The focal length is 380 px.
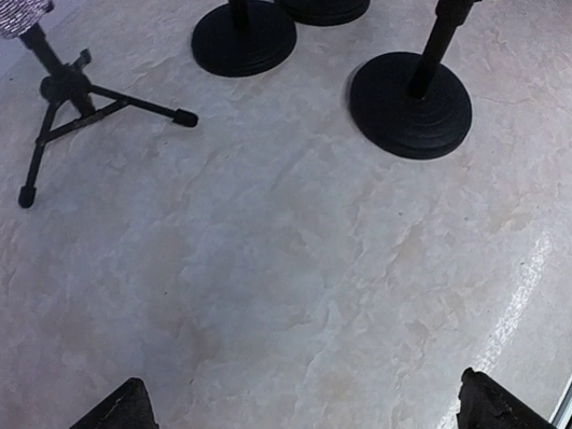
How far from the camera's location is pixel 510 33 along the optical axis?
1.199 ft

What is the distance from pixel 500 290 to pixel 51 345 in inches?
14.59

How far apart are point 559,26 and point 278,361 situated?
1.735 ft

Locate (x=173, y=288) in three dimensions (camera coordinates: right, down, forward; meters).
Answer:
(-0.086, 0.056, 0.281)

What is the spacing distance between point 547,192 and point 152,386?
0.372 m

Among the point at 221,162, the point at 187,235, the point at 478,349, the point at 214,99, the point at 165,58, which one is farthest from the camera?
the point at 165,58

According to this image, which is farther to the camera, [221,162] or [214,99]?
[214,99]

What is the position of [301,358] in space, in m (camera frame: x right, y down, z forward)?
(0.010, 0.102, 0.257)

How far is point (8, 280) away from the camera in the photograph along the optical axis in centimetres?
28.9

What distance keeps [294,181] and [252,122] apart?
0.070 m

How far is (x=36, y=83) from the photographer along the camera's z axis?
1.233ft

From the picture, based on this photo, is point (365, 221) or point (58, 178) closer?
point (365, 221)

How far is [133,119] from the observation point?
342 mm

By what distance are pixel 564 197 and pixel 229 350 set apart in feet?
1.054

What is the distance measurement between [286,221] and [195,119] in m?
0.124

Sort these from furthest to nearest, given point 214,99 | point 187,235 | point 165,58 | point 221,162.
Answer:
point 165,58 > point 214,99 > point 221,162 > point 187,235

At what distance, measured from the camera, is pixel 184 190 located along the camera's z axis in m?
0.310

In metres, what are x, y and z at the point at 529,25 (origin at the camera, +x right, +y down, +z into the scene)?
(0.307, -0.241, 0.373)

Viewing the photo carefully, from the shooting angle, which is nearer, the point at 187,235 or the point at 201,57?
the point at 187,235

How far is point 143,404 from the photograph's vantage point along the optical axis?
0.092m

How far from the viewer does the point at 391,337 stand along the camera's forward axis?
25.8 cm

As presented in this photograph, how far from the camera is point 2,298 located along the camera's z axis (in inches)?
11.14

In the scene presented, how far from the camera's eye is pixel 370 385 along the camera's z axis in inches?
9.72
